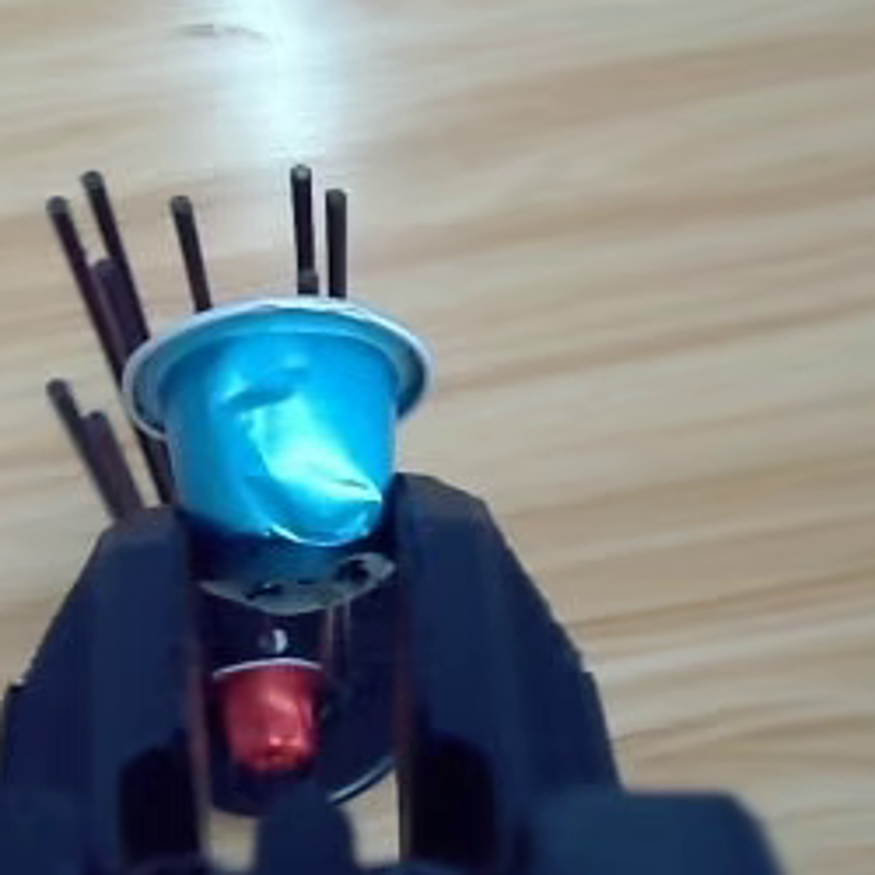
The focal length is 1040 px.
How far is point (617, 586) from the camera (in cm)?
35.4
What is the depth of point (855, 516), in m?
0.361
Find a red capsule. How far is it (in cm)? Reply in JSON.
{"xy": [264, 698], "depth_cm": 29.6}
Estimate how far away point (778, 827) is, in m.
0.324
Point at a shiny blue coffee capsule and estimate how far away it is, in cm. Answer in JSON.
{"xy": [274, 400], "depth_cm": 11.1}
